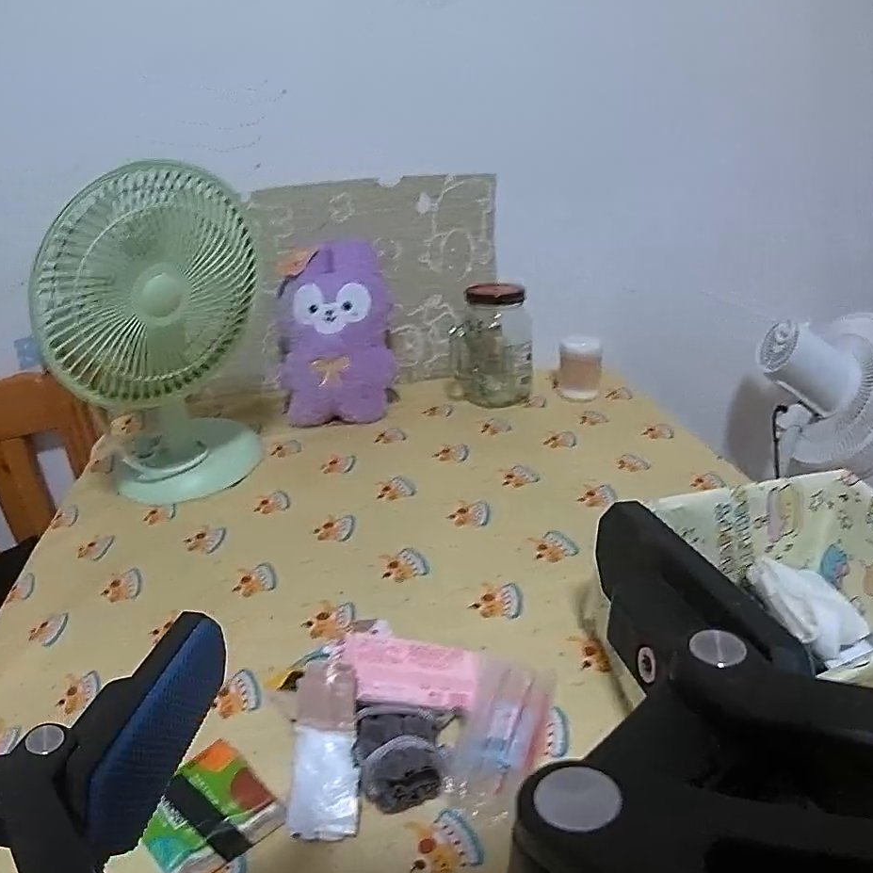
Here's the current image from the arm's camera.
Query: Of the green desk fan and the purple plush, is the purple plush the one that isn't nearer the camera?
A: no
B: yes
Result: B
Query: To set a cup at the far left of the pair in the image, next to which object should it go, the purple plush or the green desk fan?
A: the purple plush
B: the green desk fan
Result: B
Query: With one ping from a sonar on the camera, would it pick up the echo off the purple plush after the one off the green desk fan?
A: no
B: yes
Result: B
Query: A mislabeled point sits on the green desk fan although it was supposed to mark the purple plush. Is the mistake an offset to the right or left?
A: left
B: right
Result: A
